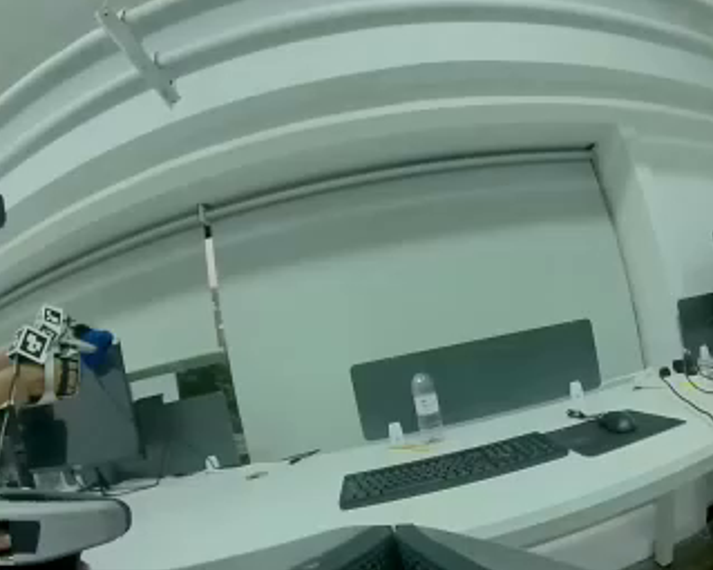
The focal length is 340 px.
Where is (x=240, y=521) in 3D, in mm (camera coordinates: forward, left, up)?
(522, 232, -426)

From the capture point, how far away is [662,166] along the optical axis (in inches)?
43.57

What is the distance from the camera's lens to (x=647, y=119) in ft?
3.824

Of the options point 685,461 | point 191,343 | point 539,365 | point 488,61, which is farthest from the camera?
point 191,343

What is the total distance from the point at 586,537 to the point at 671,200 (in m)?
1.408

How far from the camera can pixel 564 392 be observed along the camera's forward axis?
893 mm

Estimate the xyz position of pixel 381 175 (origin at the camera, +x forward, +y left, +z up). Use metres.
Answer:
(1.369, -0.092, 0.442)

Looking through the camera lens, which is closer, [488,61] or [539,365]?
[539,365]

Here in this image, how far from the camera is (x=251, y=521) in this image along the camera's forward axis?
1.689ft

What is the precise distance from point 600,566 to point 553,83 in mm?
1939

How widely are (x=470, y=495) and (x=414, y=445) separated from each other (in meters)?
0.368

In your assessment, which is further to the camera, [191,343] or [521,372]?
[191,343]

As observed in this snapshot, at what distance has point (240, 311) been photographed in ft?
4.362

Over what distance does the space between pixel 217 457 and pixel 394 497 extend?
2.271ft

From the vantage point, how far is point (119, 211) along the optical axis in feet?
4.196

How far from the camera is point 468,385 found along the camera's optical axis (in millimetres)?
924

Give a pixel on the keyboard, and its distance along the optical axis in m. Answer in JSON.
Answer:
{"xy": [457, 466], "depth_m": 0.557}

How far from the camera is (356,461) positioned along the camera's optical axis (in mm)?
789
